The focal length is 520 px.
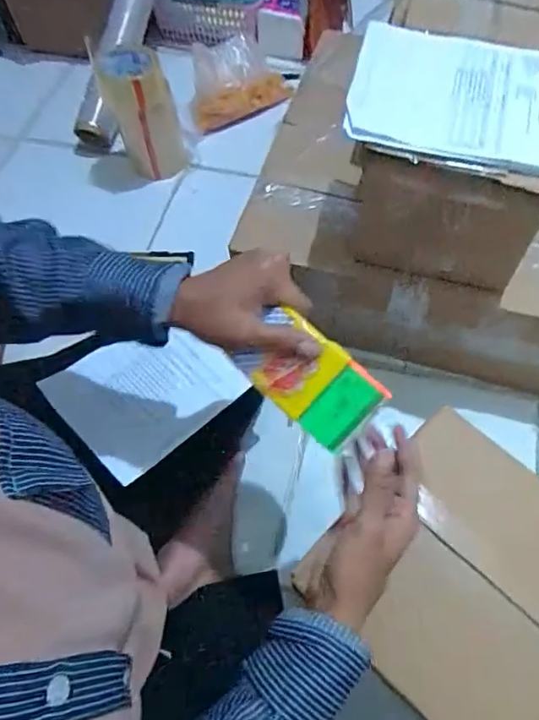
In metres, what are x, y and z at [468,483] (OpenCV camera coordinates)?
(0.190, 0.118, 0.481)

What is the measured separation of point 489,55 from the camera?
1.675 ft

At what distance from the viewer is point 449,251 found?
0.547 m

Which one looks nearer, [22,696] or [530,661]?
[22,696]

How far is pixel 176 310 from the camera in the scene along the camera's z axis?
1.267 feet

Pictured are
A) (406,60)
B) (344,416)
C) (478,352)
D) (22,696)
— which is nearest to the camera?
(22,696)

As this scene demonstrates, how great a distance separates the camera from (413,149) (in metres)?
0.464

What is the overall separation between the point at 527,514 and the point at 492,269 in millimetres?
254

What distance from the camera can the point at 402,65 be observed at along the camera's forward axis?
1.661 ft

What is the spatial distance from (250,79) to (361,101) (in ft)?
1.909

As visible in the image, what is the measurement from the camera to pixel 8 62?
1142mm

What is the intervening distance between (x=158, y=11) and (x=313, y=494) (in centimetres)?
103.9

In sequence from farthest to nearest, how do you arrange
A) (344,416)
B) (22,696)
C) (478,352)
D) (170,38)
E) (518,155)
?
1. (170,38)
2. (478,352)
3. (518,155)
4. (344,416)
5. (22,696)

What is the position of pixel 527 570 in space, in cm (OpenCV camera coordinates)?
(23.2, 18.9, 44.9)

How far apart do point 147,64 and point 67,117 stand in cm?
26.6

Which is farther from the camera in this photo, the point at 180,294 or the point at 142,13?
the point at 142,13

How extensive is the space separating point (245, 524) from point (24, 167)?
31.26 inches

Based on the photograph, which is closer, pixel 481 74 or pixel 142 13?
pixel 481 74

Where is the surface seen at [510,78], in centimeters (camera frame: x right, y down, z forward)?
(23.4, -27.3, 49.2)

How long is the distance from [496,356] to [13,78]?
3.572 ft

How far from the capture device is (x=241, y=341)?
14.82 inches

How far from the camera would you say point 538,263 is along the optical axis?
589mm

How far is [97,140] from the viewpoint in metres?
0.993
